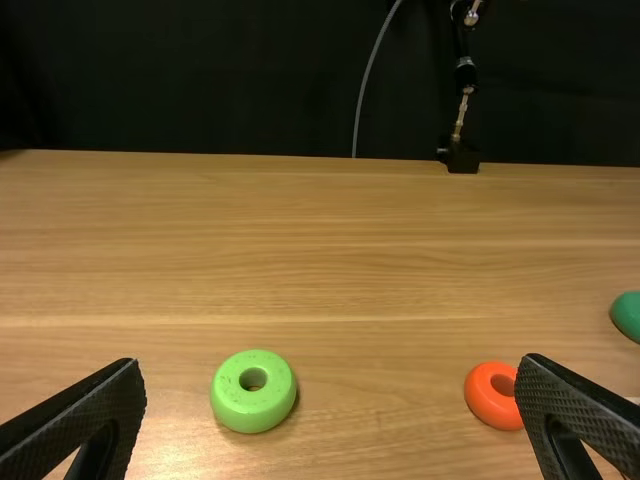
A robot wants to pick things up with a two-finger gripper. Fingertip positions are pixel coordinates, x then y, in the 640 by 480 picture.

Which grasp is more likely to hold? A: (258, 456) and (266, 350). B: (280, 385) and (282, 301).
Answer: A

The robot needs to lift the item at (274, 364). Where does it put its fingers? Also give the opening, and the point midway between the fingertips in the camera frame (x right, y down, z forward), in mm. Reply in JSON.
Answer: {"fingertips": [[194, 403], [311, 389]], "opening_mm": 72, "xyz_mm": [-43, 99, 243]}

